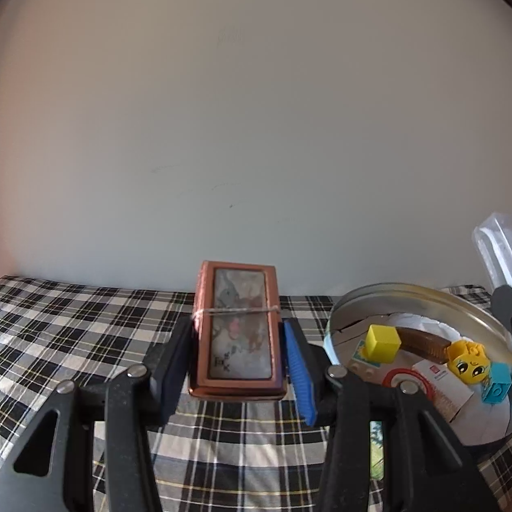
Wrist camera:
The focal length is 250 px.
Is the yellow cube at (382, 343) most distant from the right or left edge of the photo?
left

Which side of the image centre is crowded by the yellow cube at (382, 343), right or left?
right

Which way should the gripper drift, left or right, to bump into the brown bar?
right

